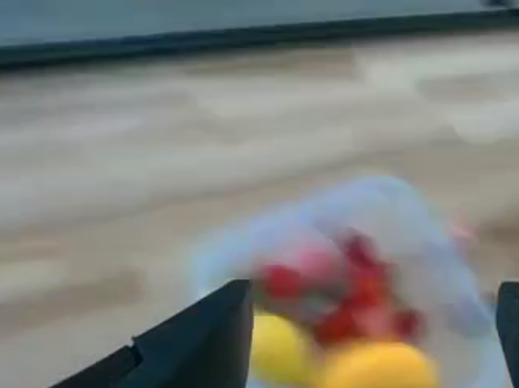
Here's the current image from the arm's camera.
If the yellow banana were dragged vertically to the bottom of the photo, would the bottom-right quarter contain it?
=> Yes.
The yellow banana lands on which side, left or right, if the image is flipped side-to-side?
=> Left.
